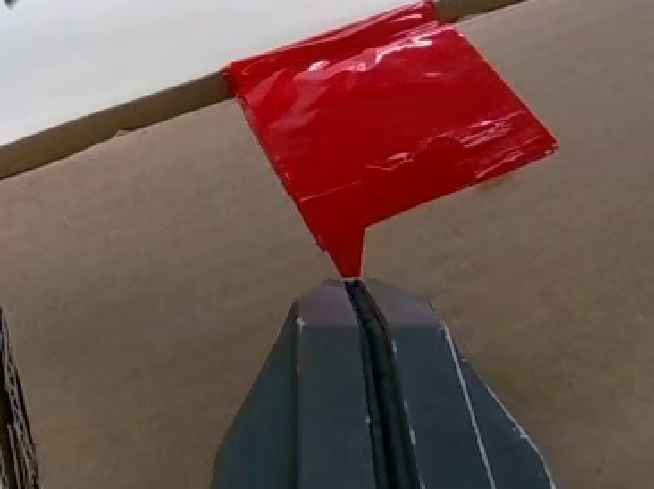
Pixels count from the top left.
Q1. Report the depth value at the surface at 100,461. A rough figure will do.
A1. 94 millimetres.

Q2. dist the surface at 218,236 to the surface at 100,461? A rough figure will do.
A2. 41 millimetres.

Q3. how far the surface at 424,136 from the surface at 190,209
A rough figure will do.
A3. 44 millimetres.

